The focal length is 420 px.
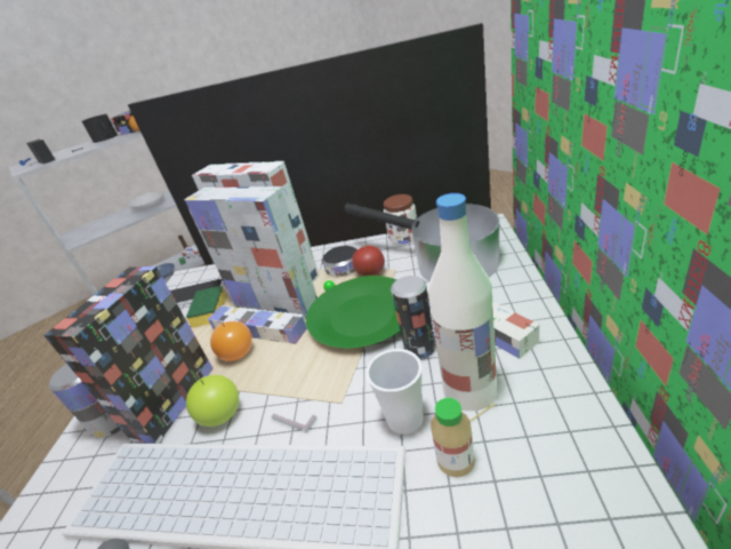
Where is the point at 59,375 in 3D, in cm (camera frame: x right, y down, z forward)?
(-45.9, 15.2, 63.5)

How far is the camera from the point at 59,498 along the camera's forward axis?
60.1 centimetres

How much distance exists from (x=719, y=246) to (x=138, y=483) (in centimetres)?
71.6

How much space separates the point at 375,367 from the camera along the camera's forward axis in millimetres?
565

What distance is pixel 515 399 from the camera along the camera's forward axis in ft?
1.915

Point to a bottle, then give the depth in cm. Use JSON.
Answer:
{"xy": [452, 438], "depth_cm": 47.3}

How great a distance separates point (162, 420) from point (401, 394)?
38.8cm

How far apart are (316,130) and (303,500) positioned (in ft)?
2.827

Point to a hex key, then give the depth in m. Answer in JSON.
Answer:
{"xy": [295, 423], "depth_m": 0.615}

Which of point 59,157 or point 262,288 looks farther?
point 59,157

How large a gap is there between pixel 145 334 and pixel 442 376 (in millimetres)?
434

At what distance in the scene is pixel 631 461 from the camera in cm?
48.5

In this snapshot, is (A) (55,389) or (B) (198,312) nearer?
(A) (55,389)

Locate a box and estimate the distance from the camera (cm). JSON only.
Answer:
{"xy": [134, 352], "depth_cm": 60.3}

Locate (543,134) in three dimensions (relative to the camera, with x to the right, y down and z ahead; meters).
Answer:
(0.310, -0.245, 0.740)

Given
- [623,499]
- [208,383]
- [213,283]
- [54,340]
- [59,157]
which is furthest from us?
[59,157]

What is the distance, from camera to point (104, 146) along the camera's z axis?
150.4 cm

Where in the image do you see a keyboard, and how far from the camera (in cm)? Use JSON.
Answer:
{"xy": [247, 496], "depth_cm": 52.6}

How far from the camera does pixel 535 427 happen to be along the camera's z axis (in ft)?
1.785

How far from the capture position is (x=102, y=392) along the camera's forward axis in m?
0.589

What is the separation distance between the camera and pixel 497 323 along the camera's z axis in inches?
25.95
